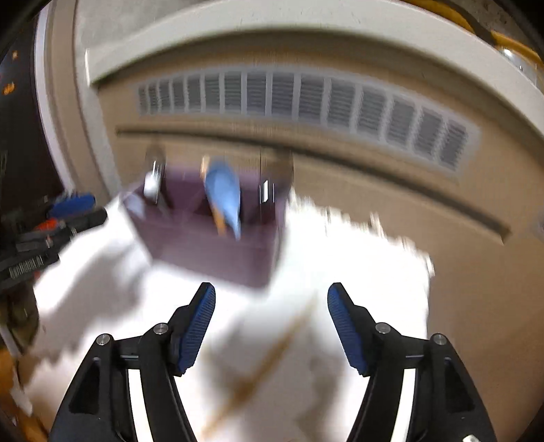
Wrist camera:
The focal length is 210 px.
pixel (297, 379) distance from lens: 16.2 centimeters.
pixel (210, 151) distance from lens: 35.6 centimeters.
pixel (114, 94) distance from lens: 34.5 centimeters.
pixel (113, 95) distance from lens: 34.8 centimeters.
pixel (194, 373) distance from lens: 15.9 centimeters.
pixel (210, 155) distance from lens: 36.0 centimeters.
